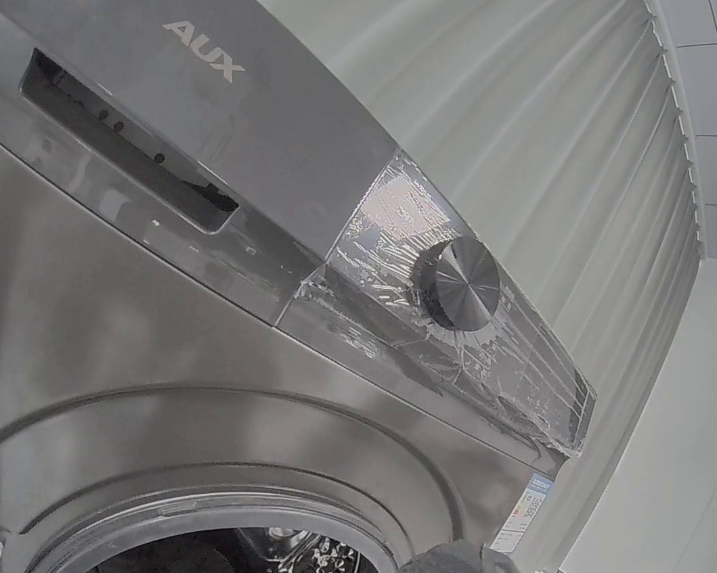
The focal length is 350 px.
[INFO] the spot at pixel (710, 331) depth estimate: 170.1 cm.
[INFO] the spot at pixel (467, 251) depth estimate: 21.2 cm.
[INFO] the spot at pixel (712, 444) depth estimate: 132.4 cm.
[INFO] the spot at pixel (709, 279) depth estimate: 189.0 cm.
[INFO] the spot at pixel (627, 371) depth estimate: 156.3 cm.
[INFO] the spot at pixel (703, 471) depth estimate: 127.9 cm.
